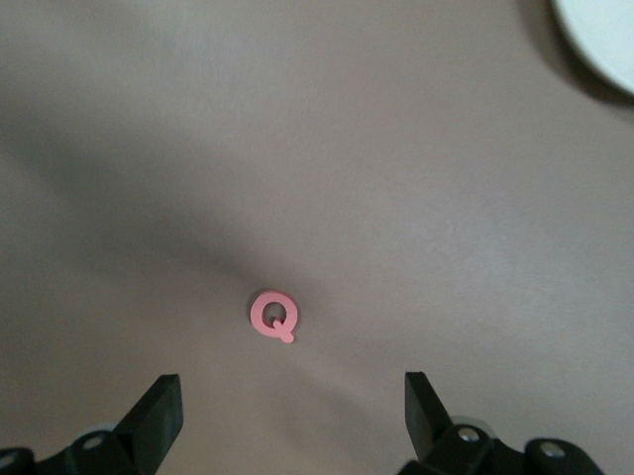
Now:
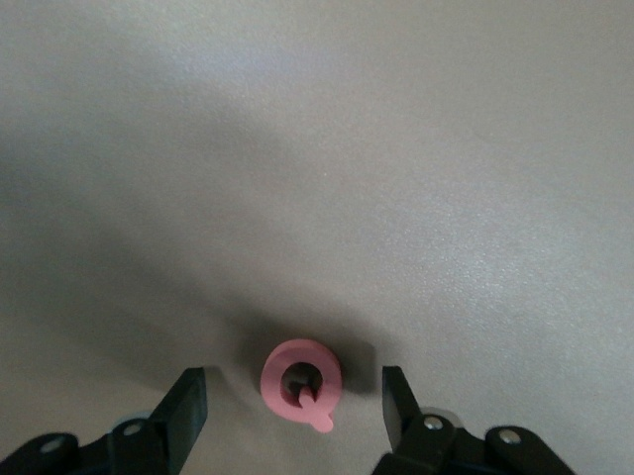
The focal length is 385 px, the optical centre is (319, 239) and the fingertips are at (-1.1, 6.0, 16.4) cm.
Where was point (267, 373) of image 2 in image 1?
[252, 308]
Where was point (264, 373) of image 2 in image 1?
[250, 308]
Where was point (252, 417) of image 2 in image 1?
[242, 331]
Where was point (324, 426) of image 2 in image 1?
[288, 338]
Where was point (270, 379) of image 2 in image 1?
[254, 311]
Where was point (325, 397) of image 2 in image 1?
[288, 321]
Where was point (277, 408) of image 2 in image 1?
[259, 328]
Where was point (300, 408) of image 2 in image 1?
[273, 328]
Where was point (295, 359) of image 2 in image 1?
[269, 301]
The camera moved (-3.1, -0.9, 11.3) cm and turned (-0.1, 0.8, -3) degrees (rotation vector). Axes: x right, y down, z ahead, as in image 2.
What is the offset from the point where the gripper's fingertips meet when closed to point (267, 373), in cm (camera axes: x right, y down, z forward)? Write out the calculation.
In image 1: (252, 308)
Lens distortion: small
With the camera's turn undone = (252, 308) rotated by (0.1, -0.8, 3) degrees = (243, 304)
Parallax in y = 304 − 373 = -69 px
Pixels from centre = 304 − 239 = 65 px
Depth = (focal length × move down − pixels from centre × move ahead) ÷ parallax = (385 × (-0.9) − 65 × 11.3) ÷ (-69) = (-346.5 − 734.5) ÷ (-69) = -1081 ÷ (-69) = 15.7 cm
Right of the camera = (x − centre x) × depth ÷ focal length = (267 − 319) × 15.7 ÷ 385 = -2.1 cm
Down from the camera = (y − centre y) × depth ÷ focal length = (373 − 239) × 15.7 ÷ 385 = 5.5 cm
Offset = (right, down, depth) − fingertips = (-2.1, 5.5, 15.7) − (-1.1, 6.0, 16.4) = (-1.0, -0.5, -0.7) cm
Between the fingers? yes
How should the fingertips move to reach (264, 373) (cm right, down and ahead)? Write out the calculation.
In image 1: (250, 308)
Lens distortion: small
With the camera's turn undone = (250, 308) rotated by (0.1, -0.8, 3) degrees = (241, 304)
Parallax in y = 304 − 373 = -69 px
Pixels from centre = 304 − 239 = 65 px
Depth = (focal length × move down − pixels from centre × move ahead) ÷ parallax = (385 × (-0.9) − 65 × 11.3) ÷ (-69) = (-346.5 − 734.5) ÷ (-69) = -1081 ÷ (-69) = 15.7 cm
Right of the camera = (x − centre x) × depth ÷ focal length = (264 − 319) × 15.7 ÷ 385 = -2.2 cm
Down from the camera = (y − centre y) × depth ÷ focal length = (373 − 239) × 15.7 ÷ 385 = 5.5 cm
Offset = (right, down, depth) − fingertips = (-2.2, 5.5, 15.7) − (-1.1, 6.0, 16.4) = (-1.1, -0.5, -0.7) cm
Between the fingers? yes
